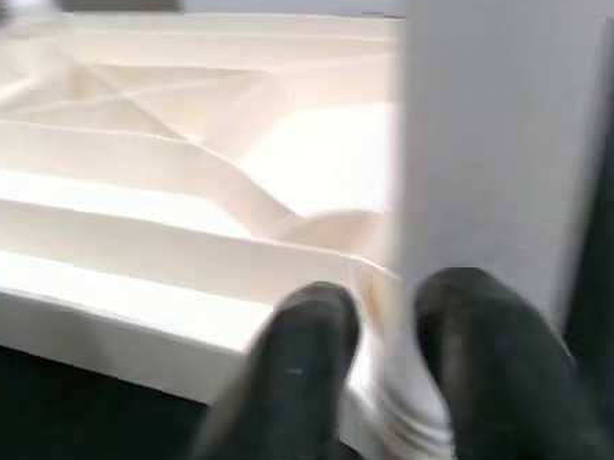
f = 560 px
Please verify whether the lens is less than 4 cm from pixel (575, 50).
no
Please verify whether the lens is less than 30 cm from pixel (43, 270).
yes
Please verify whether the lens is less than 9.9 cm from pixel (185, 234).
no
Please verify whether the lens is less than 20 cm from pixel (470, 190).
yes
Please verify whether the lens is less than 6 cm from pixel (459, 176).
no
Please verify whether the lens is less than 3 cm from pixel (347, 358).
no
